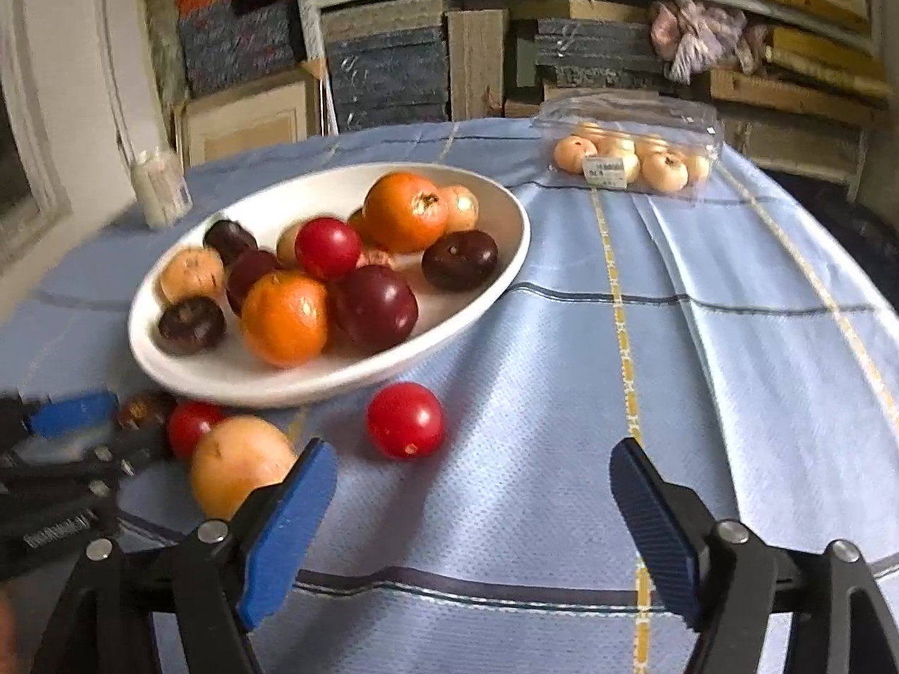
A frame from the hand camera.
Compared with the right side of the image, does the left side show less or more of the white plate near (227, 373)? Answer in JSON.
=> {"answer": "more"}
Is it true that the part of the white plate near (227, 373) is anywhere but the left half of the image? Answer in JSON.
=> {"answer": "no"}
